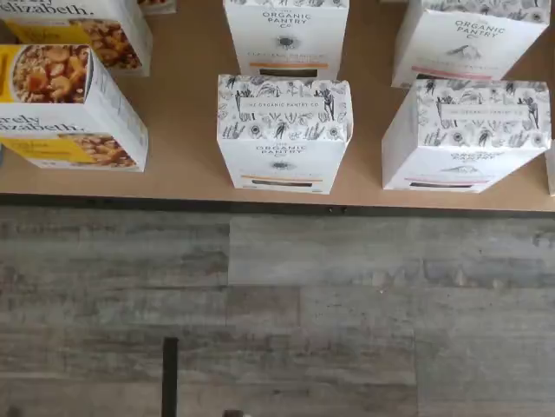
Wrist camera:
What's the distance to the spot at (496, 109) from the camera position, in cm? Approx. 47.5 cm
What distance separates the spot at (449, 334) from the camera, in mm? Approx. 683 mm
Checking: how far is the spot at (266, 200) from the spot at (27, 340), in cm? Approx. 36.3 cm
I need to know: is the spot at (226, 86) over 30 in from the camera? Nope
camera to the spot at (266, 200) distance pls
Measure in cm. Approx. 65.2 cm
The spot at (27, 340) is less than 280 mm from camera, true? Nope
